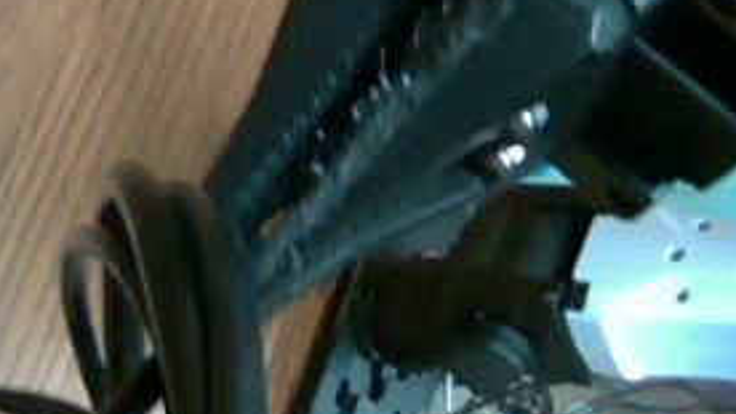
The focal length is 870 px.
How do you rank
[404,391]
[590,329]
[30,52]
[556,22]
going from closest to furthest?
[556,22], [590,329], [30,52], [404,391]

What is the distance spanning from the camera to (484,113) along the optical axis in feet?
0.443

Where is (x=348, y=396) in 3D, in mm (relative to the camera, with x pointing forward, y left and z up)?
(471, 12, -102)

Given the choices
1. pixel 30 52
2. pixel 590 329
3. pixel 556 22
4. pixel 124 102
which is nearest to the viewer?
pixel 556 22

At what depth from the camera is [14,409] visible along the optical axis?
1.245 feet

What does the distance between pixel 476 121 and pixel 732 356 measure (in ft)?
0.834

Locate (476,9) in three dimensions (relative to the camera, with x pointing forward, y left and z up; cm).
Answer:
(13.4, -1.6, 3.0)

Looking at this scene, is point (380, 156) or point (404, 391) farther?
point (404, 391)

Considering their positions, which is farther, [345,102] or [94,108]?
[94,108]

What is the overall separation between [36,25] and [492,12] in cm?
35.5

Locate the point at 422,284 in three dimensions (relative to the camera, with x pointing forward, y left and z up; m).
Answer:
(0.434, -0.025, -0.038)

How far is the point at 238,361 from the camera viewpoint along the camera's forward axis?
0.080m

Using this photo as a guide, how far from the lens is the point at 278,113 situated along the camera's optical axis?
0.139m

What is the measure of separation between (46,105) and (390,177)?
334 mm

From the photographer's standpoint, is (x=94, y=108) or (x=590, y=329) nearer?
(x=590, y=329)

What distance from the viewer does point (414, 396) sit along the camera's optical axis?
49.7 cm

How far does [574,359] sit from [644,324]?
0.040 m

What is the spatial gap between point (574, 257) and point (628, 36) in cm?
25.3

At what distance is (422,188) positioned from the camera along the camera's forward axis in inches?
5.68

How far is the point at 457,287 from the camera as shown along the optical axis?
40.2 cm

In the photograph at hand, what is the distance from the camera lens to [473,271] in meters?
0.398

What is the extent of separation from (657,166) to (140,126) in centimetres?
33.6

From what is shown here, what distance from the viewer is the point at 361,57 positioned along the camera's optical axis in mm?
137
